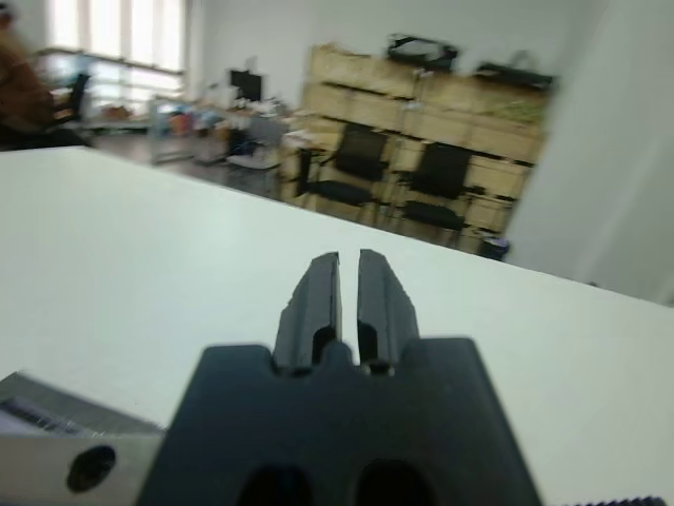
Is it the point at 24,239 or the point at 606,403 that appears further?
the point at 24,239

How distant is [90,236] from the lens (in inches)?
15.78

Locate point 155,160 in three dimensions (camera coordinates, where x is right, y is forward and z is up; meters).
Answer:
(-2.052, 3.327, 1.171)

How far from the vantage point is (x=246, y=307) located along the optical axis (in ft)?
1.08

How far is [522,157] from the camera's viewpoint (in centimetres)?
239.6

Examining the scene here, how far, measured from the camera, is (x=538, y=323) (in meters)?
0.44

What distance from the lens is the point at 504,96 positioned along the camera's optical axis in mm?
2323

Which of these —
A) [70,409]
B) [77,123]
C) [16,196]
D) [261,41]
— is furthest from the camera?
[261,41]

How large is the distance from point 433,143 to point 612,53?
120.4 centimetres

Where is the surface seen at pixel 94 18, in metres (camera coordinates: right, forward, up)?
(-2.856, 3.366, 2.841)

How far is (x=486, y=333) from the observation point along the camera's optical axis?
14.99 inches

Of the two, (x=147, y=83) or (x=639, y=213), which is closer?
(x=639, y=213)

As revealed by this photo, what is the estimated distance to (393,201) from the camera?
104.58 inches

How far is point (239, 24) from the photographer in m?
3.16

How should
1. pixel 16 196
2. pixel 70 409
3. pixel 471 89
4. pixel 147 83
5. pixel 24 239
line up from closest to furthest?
pixel 70 409 < pixel 24 239 < pixel 16 196 < pixel 471 89 < pixel 147 83

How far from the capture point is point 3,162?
1.973 ft

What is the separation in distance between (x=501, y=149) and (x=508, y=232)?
0.66 m

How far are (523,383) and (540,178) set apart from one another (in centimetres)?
254.4

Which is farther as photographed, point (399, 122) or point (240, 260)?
point (399, 122)

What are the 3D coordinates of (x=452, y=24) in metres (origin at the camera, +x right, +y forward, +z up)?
(0.852, 2.516, 1.997)

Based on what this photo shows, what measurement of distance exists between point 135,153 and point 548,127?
153.38 inches

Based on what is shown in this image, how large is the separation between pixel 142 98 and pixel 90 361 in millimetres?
5150

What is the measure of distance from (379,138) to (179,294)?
2.46 metres
